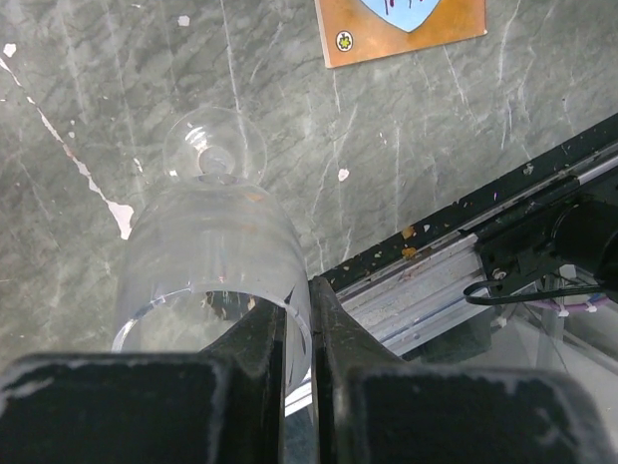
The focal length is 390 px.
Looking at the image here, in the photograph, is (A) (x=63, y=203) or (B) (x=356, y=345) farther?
(A) (x=63, y=203)

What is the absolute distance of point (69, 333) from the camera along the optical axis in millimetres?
321

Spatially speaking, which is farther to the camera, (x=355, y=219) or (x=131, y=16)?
(x=355, y=219)

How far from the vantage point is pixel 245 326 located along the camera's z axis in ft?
0.311

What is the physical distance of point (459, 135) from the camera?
332mm

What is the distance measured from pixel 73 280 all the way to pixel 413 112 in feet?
0.999

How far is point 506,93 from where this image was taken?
32.8cm

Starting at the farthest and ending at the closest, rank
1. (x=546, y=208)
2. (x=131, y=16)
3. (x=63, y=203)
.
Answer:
(x=546, y=208) > (x=63, y=203) > (x=131, y=16)

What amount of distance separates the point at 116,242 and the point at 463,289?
1.017 feet

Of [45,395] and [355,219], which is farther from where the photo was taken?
[355,219]

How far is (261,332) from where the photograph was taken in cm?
9.1

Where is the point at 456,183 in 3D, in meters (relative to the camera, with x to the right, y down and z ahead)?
(0.130, -0.043, 0.346)

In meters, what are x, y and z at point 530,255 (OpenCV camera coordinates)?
(0.214, 0.023, 0.375)

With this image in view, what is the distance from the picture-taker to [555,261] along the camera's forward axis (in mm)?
384

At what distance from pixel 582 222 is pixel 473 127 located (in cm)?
12.9

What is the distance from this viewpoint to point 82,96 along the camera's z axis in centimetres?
26.5

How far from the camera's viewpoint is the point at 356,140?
31.5cm

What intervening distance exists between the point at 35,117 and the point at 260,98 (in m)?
0.155

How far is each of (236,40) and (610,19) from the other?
12.12 inches

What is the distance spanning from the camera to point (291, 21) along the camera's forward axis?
0.276 meters

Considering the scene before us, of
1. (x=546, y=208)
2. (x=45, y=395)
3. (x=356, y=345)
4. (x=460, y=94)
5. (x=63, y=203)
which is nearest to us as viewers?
(x=45, y=395)

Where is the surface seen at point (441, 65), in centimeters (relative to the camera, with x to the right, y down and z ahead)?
(10.4, -13.2, 30.8)

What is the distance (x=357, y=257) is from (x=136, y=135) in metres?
0.212
